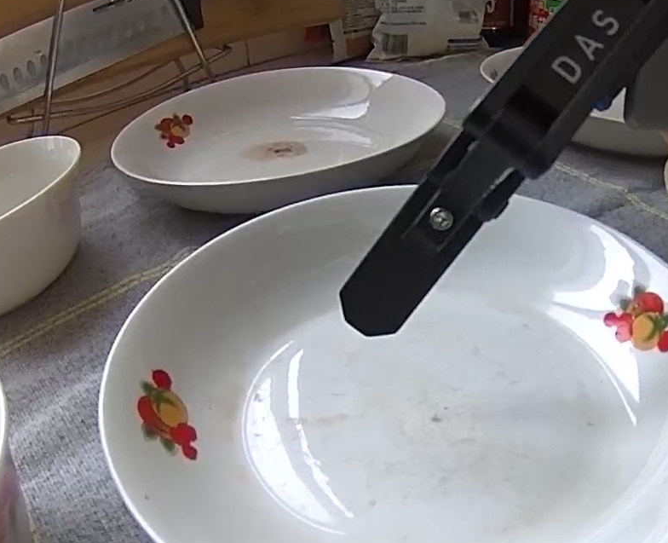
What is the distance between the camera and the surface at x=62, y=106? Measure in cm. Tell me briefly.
The depth is 45.1 cm.
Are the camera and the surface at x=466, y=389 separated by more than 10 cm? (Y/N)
Y.
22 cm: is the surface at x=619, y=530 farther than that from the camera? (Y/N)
N.
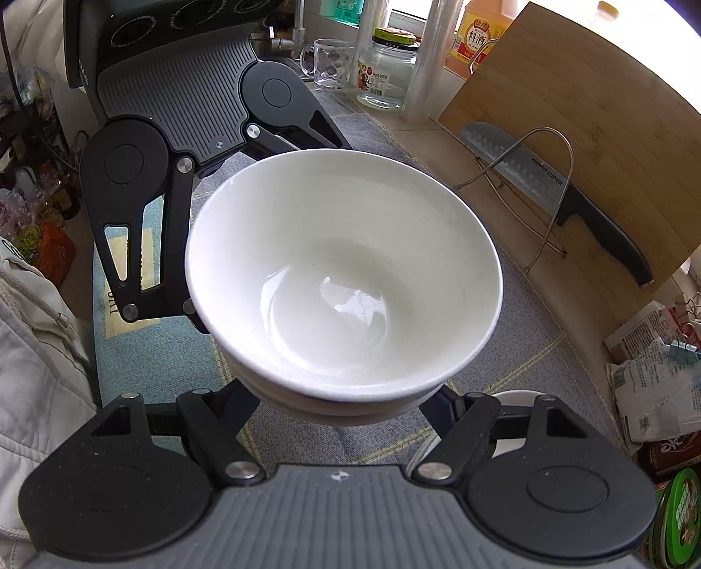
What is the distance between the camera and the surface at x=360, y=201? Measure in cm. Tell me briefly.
The depth is 13.4 cm.
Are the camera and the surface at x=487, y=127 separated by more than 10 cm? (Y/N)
Y.
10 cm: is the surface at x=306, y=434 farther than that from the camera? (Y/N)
Y.
